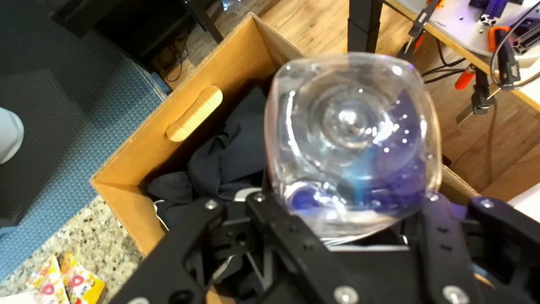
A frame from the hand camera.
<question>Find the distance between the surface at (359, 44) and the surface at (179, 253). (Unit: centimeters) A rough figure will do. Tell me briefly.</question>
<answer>The surface at (359, 44) and the surface at (179, 253) are 97cm apart.</answer>
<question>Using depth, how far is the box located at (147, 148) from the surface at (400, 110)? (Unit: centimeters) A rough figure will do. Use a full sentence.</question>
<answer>The vector from the box located at (147, 148) to the surface at (400, 110) has a length of 41cm.</answer>
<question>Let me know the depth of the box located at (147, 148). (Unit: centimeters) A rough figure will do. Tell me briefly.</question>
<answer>The box located at (147, 148) sits 46cm from the camera.</answer>
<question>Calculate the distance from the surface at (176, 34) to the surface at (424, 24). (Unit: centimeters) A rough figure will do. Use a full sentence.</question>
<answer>In the real scene, the surface at (176, 34) and the surface at (424, 24) are separated by 155cm, point to point.</answer>
